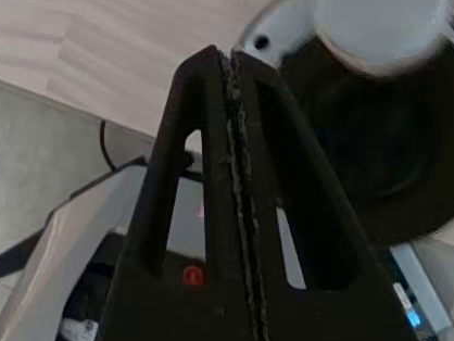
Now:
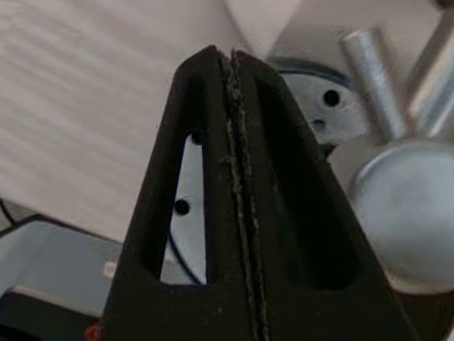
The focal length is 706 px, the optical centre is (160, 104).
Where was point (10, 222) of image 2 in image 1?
[110, 167]
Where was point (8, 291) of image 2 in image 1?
[109, 233]
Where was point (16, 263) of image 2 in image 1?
[116, 206]
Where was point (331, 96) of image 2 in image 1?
hidden
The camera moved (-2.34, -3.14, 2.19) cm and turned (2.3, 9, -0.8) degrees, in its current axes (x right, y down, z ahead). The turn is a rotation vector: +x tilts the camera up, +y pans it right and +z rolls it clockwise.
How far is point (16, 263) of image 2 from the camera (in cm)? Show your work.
Same point in image 1: (116, 206)
Lens distortion: small
Without the rotation = (116, 206) rotated by (-2.3, -9, 0.8) degrees = (0, 236)
Disparity in y = 236 − 263 = -27 px
Pixels from centre = 236 − 104 = 132 px
Depth = (focal length × move down − pixels from centre × move ahead) / disparity = (706 × (-3.14) − 132 × 2.19) / (-27) = (-2216.84 − 289.08) / (-27) = -2505.92 / (-27) = 92.8 cm
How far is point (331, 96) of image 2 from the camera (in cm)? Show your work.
Same point in image 1: hidden, so can't triangulate
Depth by eye ≈ 33.2 cm
